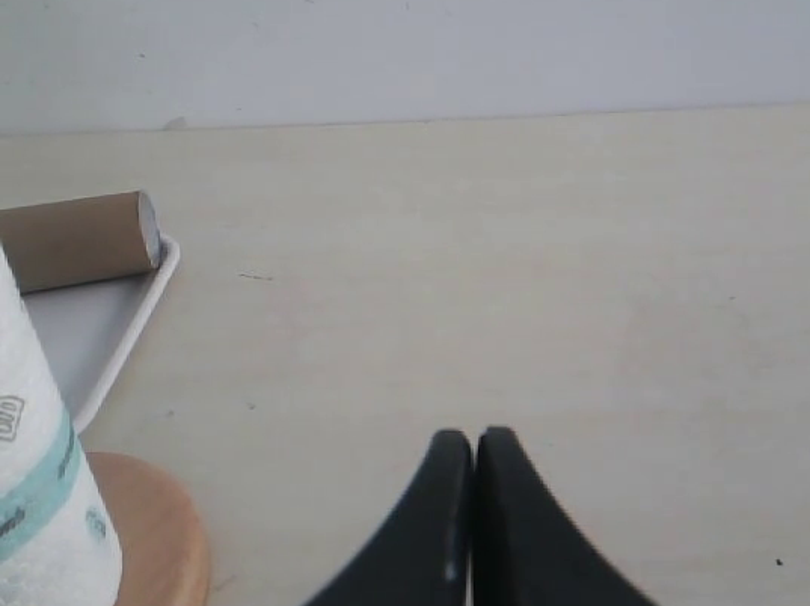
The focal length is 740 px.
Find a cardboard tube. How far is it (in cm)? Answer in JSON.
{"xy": [95, 238], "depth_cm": 43.6}
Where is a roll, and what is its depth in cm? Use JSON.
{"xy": [58, 540], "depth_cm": 21.9}
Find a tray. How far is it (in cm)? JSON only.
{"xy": [88, 326], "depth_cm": 42.4}
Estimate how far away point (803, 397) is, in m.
0.365
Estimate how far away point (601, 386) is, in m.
0.373
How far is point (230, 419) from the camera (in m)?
0.360
